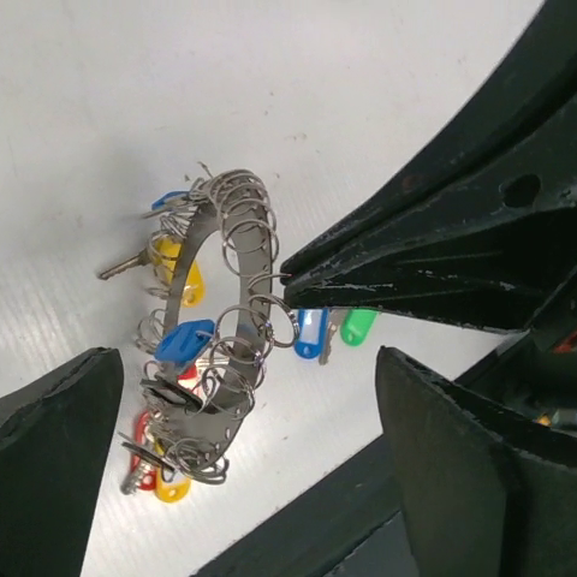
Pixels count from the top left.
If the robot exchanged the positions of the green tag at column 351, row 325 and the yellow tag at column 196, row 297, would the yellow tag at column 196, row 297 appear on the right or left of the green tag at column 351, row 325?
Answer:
right
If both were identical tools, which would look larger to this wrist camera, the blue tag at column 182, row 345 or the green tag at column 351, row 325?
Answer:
the blue tag
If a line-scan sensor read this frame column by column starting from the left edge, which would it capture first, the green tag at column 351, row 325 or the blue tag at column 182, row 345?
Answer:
the blue tag
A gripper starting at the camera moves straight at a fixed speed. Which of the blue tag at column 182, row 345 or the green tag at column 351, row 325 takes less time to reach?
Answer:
the blue tag
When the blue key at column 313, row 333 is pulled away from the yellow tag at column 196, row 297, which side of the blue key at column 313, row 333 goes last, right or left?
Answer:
left
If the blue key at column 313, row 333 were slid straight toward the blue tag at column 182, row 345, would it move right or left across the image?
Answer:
left
